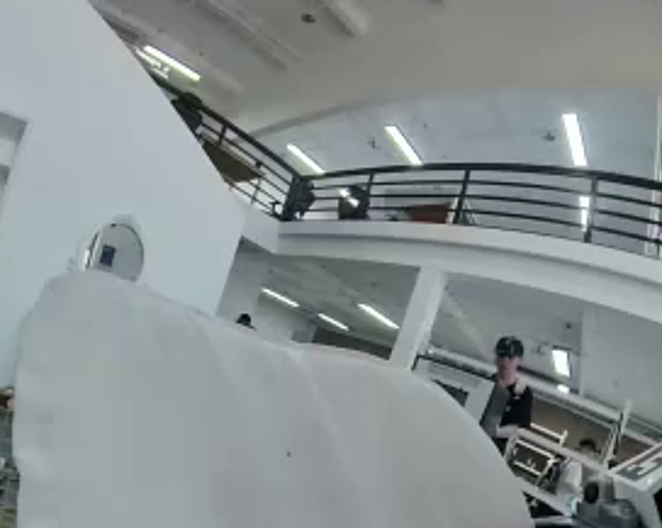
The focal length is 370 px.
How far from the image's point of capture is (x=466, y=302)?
533.6cm

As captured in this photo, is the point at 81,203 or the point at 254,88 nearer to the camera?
the point at 81,203

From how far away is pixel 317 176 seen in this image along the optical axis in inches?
223.71

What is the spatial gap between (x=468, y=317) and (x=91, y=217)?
5193 mm

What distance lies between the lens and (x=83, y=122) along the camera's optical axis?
2179mm

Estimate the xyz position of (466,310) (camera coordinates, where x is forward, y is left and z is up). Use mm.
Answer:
(5532, -1907, -568)

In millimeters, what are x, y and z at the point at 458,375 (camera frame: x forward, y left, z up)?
(1748, -609, -476)

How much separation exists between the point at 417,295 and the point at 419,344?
0.493 metres

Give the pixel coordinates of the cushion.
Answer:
(195,504)

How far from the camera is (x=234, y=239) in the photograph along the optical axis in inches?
126.58

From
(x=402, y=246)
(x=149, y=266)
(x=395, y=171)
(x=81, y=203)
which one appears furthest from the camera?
(x=395, y=171)

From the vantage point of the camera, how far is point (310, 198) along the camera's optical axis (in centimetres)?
595.0

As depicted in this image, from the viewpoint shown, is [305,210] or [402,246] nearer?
[402,246]

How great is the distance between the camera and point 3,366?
171.0 centimetres

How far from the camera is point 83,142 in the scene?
218.2 cm

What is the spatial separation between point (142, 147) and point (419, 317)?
113.54 inches

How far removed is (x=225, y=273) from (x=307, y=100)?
171.56 inches

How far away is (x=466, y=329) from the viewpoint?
6.125 meters
